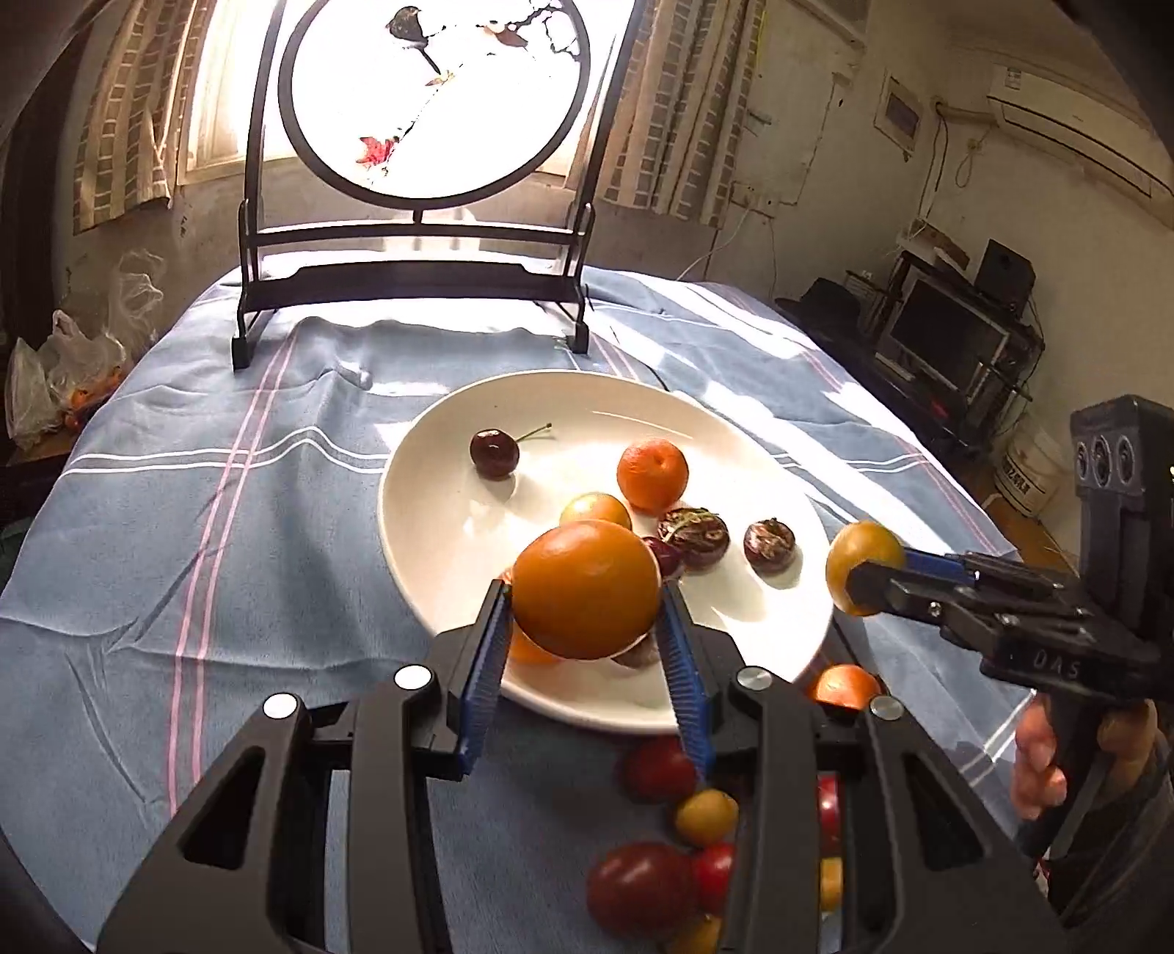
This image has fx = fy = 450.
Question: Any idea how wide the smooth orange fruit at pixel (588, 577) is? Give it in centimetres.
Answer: 3.6 cm wide.

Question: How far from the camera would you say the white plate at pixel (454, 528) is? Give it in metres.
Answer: I'd say 0.231 m.

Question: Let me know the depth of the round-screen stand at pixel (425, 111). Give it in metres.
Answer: The camera is 0.289 m from the round-screen stand at pixel (425, 111).

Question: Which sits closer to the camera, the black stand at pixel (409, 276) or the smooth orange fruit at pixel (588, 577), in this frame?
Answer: The smooth orange fruit.

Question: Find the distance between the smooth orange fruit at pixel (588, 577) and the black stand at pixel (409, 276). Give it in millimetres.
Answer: The distance is about 415 mm.

